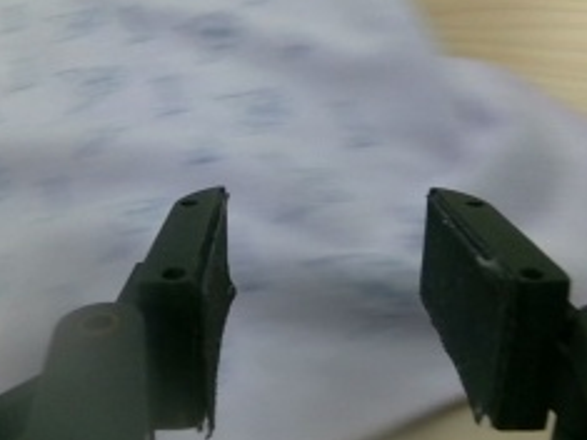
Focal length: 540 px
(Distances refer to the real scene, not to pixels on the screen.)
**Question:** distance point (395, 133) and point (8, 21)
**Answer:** 21.3 centimetres

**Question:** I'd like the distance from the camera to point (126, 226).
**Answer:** 19.8 centimetres

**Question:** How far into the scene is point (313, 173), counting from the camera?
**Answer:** 20.0 centimetres

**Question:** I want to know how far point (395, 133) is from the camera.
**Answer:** 20.5 centimetres

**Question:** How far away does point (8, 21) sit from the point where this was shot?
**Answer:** 27.5 centimetres

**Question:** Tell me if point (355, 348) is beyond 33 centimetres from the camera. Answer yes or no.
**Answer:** No

